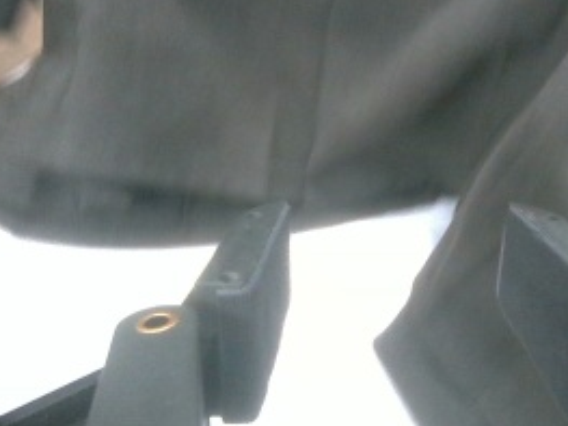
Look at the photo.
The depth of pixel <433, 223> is 24.4 cm.
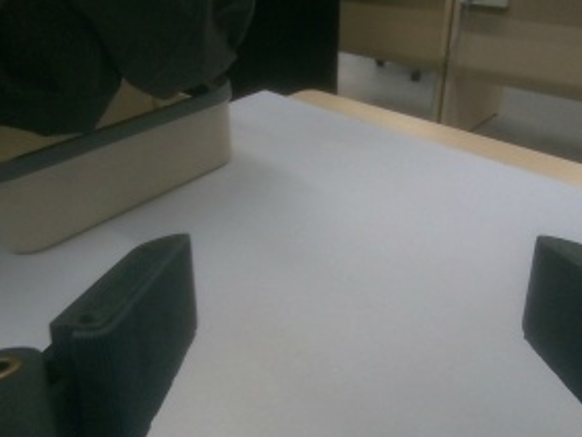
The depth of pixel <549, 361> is 8.8 cm.
